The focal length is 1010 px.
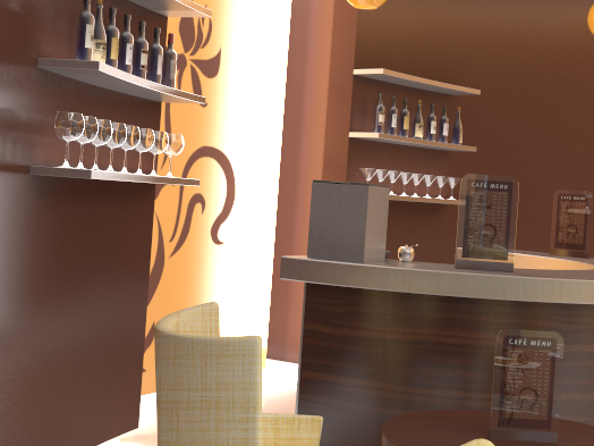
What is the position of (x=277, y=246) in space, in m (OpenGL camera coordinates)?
(-0.16, -0.19, -8.29)

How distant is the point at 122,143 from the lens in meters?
4.42

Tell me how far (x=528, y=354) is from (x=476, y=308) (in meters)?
1.13

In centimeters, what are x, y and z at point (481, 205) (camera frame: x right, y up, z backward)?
(80, 8, -440)

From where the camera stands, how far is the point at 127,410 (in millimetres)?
5119

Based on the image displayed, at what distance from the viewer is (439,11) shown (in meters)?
7.85

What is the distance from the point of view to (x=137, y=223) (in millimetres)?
5057

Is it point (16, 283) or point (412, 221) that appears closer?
point (16, 283)

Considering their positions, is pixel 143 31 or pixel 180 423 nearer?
pixel 180 423

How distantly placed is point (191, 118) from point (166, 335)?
165 inches

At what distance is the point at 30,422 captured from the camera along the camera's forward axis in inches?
162

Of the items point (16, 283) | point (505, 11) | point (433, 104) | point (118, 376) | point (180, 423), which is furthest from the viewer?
point (505, 11)

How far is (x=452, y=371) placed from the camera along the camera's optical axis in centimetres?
421

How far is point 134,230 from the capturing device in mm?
5032

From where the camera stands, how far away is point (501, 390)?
3.07 metres

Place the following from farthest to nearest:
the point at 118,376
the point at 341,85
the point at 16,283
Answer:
the point at 341,85 > the point at 118,376 > the point at 16,283

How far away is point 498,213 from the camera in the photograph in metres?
4.41

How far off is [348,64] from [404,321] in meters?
3.29

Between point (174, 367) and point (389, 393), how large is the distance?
70.1 inches

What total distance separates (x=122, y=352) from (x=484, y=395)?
1.83 metres

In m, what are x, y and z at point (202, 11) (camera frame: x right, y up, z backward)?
(-0.47, 1.06, -5.00)

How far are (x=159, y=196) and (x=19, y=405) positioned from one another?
269 cm

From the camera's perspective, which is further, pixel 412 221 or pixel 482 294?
pixel 412 221
